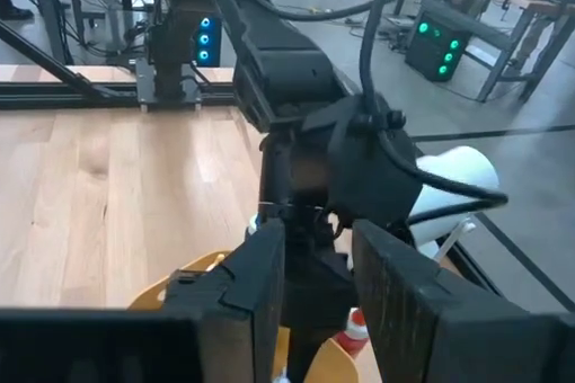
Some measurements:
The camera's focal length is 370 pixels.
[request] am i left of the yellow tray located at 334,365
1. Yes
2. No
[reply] 1. Yes
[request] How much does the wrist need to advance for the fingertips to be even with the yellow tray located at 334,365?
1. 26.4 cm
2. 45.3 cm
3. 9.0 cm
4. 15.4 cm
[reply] 4. 15.4 cm
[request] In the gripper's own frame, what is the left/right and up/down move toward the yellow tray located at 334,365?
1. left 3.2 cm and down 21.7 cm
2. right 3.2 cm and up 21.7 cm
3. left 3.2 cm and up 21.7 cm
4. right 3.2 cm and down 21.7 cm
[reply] 4. right 3.2 cm and down 21.7 cm
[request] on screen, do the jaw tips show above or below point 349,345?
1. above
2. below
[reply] 1. above
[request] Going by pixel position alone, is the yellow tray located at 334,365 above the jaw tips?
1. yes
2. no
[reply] 2. no
